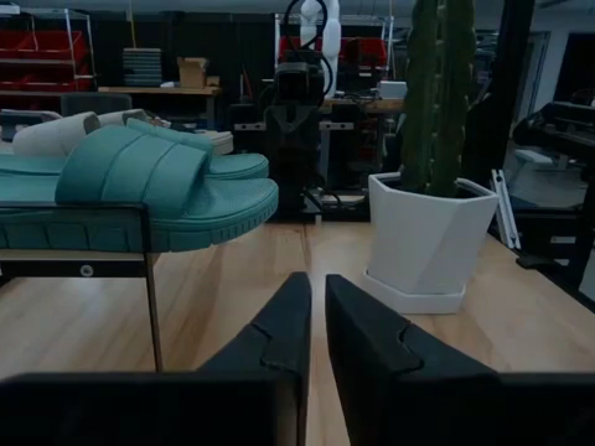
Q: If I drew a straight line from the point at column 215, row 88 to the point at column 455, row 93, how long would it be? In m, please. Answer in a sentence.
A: The straight-line distance between the point at column 215, row 88 and the point at column 455, row 93 is 4.42 meters.
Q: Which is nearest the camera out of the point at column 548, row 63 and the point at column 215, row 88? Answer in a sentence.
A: Measured from the camera, the closer of the point at column 548, row 63 and the point at column 215, row 88 is the point at column 215, row 88.
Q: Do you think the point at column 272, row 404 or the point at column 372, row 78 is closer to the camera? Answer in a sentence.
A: From the camera's viewpoint, the closer of the point at column 272, row 404 and the point at column 372, row 78 is the point at column 272, row 404.
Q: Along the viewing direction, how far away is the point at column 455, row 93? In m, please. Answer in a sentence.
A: The point at column 455, row 93 lies at roughly 0.42 meters from the camera.
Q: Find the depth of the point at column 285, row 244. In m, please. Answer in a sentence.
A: The range from the camera to the point at column 285, row 244 is 0.66 meters.
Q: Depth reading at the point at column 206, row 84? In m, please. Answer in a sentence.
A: The point at column 206, row 84 lies at roughly 4.68 meters from the camera.
